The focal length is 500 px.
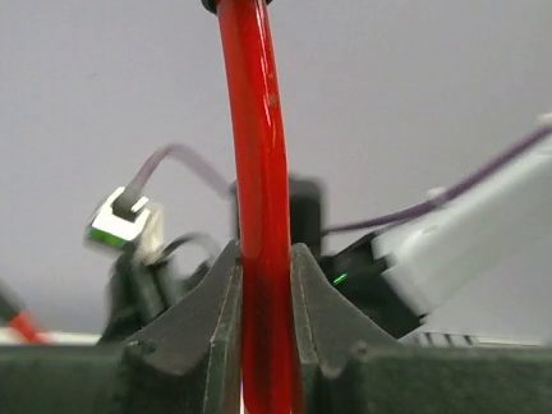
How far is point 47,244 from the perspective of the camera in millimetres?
762

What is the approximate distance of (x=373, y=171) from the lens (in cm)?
68.1

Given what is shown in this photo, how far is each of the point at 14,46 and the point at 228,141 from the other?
30.9 centimetres

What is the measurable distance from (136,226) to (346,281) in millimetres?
158

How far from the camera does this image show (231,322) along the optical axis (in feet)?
0.29

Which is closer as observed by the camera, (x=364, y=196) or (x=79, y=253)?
(x=364, y=196)

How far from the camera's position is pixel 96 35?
2.091 ft

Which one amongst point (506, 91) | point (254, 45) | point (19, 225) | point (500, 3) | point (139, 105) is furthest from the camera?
point (19, 225)

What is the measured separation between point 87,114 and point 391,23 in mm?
421

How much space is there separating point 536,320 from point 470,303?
0.341ft

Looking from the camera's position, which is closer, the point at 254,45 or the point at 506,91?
the point at 254,45

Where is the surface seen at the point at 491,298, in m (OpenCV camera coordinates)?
(0.323, 0.137, 0.745)

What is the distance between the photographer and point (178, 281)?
1.126 feet

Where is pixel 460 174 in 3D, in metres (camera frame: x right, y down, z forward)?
(0.251, -0.044, 0.671)

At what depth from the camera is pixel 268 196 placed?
11.6 cm

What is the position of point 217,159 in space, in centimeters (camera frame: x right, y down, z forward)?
(-8.1, -6.7, 69.2)

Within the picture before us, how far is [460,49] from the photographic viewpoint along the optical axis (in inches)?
23.99

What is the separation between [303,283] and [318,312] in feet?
0.06

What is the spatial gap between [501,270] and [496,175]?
17.22 inches

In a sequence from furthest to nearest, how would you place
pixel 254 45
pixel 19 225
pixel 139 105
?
pixel 19 225 > pixel 139 105 > pixel 254 45

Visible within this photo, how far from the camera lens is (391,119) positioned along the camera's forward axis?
65.1cm

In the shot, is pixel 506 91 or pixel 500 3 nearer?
pixel 500 3

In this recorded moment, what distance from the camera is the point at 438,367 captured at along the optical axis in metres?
0.03
